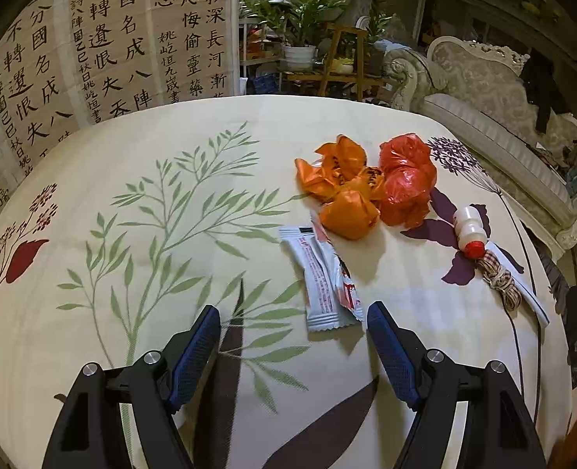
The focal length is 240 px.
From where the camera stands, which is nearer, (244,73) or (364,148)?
(364,148)

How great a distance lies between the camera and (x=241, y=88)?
2.916ft

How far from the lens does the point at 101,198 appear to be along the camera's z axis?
0.578ft

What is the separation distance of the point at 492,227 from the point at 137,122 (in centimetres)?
47.5

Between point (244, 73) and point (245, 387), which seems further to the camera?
point (244, 73)

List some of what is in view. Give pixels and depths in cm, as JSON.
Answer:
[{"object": "red plastic bag", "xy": [407, 179], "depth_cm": 15.5}, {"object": "floral tablecloth", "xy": [133, 227], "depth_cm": 15.4}]

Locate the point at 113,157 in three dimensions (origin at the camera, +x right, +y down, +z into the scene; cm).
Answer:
(-21.2, -9.7, 22.4)

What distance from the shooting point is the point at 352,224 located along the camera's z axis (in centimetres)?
13.5

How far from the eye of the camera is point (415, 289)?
0.430ft

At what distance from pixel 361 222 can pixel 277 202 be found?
0.222 feet

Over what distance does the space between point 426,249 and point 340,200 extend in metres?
0.076

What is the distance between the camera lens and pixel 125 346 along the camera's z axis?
0.329ft

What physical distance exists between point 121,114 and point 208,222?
0.791 m

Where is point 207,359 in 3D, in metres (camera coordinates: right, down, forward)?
(-0.037, 0.055, 0.092)

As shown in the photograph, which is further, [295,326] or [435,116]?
[435,116]

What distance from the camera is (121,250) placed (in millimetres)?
141

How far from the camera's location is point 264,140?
0.767 ft

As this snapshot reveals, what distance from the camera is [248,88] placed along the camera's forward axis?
3.774 feet
